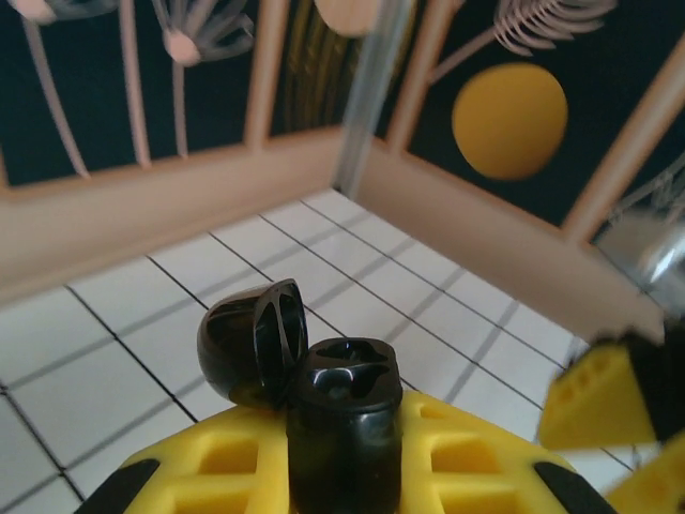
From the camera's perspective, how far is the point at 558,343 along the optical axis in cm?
62.1

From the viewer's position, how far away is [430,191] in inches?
31.36

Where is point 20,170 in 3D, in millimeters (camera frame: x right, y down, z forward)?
(-313, -87, 411)

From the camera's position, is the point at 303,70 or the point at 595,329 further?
the point at 595,329

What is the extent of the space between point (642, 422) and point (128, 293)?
0.491m

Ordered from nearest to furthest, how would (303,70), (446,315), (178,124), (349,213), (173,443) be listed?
(173,443) → (178,124) → (446,315) → (303,70) → (349,213)

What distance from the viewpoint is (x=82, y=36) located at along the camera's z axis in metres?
0.394

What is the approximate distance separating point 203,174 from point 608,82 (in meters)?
0.578

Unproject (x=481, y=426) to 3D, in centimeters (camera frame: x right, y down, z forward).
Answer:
(2.5, 2.9, 7.3)

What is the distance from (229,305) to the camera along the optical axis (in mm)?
83

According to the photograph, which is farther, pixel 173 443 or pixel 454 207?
pixel 454 207

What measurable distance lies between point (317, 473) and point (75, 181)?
0.497 metres

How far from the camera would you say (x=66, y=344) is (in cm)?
41.9

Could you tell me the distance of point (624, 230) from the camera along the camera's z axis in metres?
0.182

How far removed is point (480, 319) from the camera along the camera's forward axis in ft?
2.032

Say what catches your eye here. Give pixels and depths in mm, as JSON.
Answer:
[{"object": "open black case", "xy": [340, 418], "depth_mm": 68}]

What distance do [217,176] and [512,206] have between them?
0.482 metres

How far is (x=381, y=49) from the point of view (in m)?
0.740
